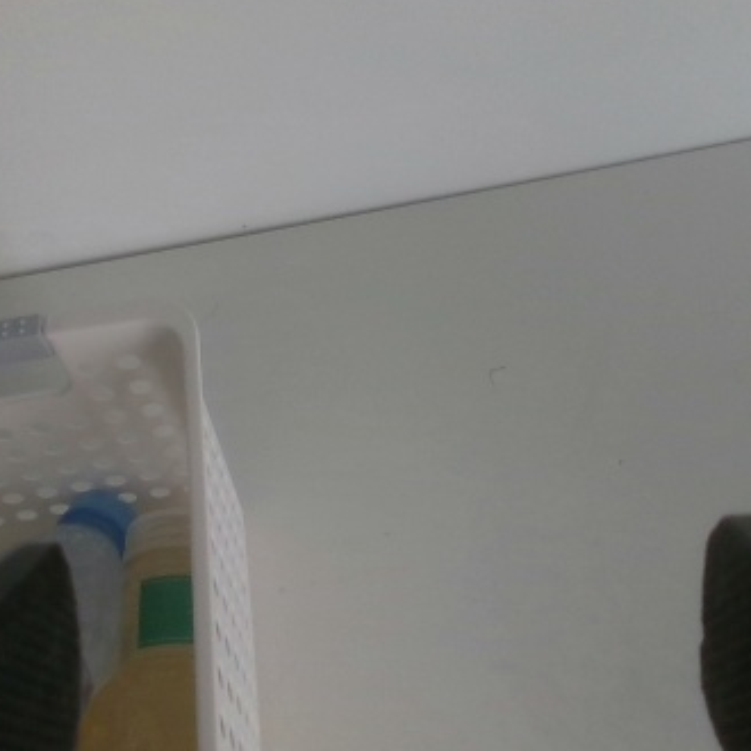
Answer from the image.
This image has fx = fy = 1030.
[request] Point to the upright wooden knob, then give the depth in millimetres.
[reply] I can't spot any upright wooden knob.
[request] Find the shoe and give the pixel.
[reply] I'd need a view that shows the shoe, and this one doesn't.
